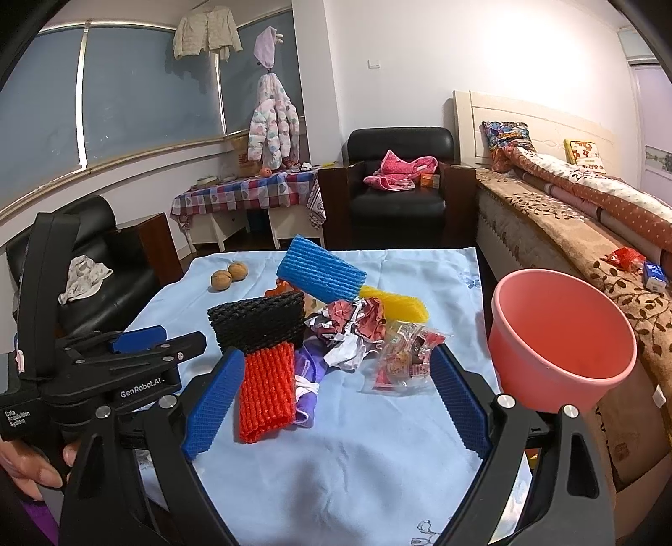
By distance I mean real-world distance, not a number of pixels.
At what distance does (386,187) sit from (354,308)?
138.4 centimetres

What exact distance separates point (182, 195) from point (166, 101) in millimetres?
896

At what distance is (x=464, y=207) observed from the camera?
4.190 ft

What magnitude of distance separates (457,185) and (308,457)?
1417 mm

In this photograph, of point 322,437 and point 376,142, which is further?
point 376,142

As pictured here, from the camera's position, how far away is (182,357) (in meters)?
0.149

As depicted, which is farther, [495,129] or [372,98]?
[372,98]

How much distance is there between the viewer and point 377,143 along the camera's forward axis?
170.6 centimetres

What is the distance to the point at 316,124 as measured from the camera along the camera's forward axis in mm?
1847

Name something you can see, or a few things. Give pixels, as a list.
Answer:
- pink bin [563, 336]
- black foam net [258, 321]
- blue foam net [321, 272]
- clear snack wrapper [403, 363]
- red foam net [267, 391]

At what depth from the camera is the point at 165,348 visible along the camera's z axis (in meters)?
0.132

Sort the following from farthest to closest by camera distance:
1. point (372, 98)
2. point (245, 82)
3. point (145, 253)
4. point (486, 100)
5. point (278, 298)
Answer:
1. point (245, 82)
2. point (372, 98)
3. point (486, 100)
4. point (145, 253)
5. point (278, 298)

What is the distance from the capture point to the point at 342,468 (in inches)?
6.22

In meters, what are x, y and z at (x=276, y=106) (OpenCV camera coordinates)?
(-0.457, -1.281, 1.587)

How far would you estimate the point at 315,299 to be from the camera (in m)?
0.296

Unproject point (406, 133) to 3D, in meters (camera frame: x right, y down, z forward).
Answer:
(0.509, -1.060, 1.650)

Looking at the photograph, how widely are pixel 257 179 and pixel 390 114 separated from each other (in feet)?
3.814

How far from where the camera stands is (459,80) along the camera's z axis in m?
1.414
